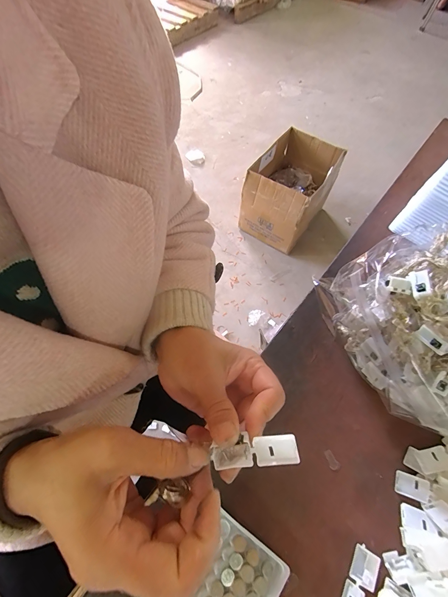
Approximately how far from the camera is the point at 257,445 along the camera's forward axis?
0.603ft

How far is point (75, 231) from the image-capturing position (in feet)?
0.61

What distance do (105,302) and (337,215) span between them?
1.44 meters

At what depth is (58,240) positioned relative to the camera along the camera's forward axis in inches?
7.06

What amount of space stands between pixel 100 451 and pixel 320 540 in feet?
0.75

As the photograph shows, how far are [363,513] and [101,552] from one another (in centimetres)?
24.7

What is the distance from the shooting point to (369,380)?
0.31 meters

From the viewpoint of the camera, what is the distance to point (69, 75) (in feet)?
0.57

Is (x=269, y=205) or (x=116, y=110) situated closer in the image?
(x=116, y=110)

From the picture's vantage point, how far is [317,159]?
1240 millimetres

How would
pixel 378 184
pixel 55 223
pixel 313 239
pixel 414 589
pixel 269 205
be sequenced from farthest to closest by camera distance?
pixel 378 184
pixel 313 239
pixel 269 205
pixel 414 589
pixel 55 223

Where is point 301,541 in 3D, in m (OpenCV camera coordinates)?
(0.071, 0.220, 0.260)

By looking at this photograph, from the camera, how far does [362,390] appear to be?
1.068 feet

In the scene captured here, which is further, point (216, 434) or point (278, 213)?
point (278, 213)

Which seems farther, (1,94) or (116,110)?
(116,110)

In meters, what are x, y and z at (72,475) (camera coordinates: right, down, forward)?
(-0.082, 0.096, 0.155)

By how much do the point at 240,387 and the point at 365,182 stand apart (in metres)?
1.72

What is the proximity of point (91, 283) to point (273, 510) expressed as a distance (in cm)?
26.2

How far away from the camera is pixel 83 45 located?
0.18 meters

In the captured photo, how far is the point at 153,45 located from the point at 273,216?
1.00 metres

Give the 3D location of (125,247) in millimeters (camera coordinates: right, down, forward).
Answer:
(-79, -40, 227)

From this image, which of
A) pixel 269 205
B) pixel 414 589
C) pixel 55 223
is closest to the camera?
pixel 55 223

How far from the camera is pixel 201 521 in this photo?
15.6 centimetres
